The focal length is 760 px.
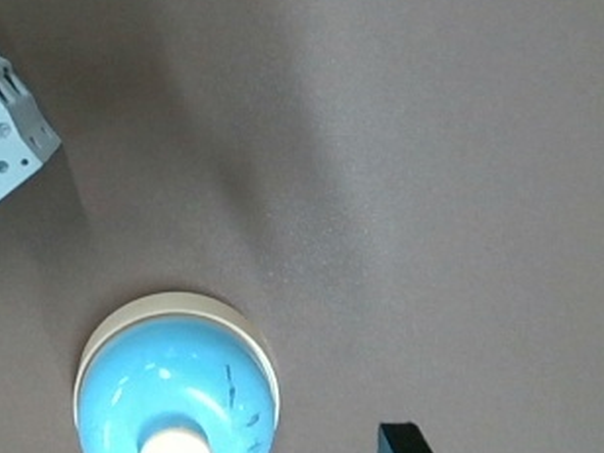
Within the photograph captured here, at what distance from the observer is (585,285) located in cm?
25.8

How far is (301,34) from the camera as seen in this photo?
221 mm

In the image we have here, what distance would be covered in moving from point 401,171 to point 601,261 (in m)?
0.073

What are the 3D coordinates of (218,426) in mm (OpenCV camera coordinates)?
(-23, 55, 212)

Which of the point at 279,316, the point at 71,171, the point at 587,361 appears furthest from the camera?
the point at 587,361

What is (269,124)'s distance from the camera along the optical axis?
8.94 inches

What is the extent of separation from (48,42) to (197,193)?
63 mm

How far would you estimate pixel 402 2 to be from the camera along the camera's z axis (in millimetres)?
224

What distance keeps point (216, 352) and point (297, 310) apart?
3.6 centimetres

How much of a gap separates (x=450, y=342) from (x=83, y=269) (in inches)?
4.70

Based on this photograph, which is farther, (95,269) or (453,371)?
(453,371)

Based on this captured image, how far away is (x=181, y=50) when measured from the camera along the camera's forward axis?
0.217m

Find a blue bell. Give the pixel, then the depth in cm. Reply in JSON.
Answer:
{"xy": [175, 399], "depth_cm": 21.0}

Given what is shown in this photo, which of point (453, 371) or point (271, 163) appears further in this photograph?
point (453, 371)

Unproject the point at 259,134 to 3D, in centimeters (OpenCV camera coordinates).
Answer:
(-1.3, -2.8, 22.7)

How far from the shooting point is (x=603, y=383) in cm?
26.9

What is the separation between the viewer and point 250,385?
22.0cm

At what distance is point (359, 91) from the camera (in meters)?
0.229
